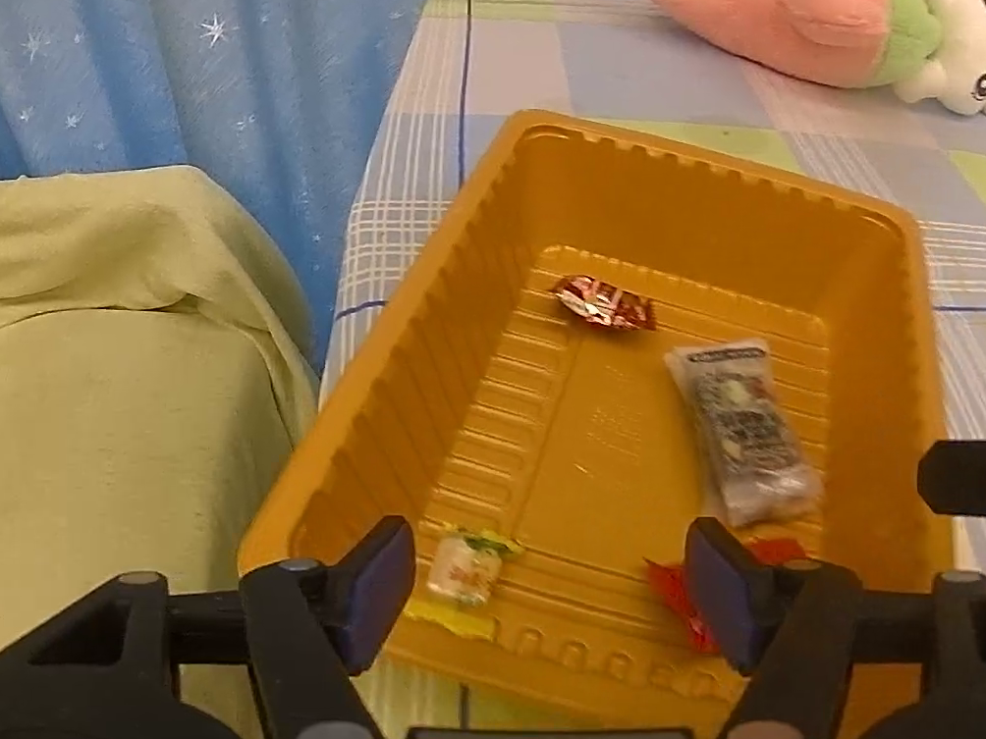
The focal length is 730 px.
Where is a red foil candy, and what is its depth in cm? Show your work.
Pixel: (605, 304)
Edges: (554, 285), (655, 326)
Span in pixels = √((655 - 554)² + (326 - 285)²) = 109 px
Real span ≈ 5.1 cm
Distance = focal length × real span / span in pixels = 730 × 5.1 / 109 = 34.2 cm
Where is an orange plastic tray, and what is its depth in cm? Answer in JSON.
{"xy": [413, 332], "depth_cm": 26.3}
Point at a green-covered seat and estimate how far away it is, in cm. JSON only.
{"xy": [11, 361], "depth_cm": 71.2}
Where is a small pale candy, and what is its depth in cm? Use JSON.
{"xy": [463, 569], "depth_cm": 25.2}
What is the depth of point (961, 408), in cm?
34.0
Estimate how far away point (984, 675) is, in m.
0.06
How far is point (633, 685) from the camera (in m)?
0.24
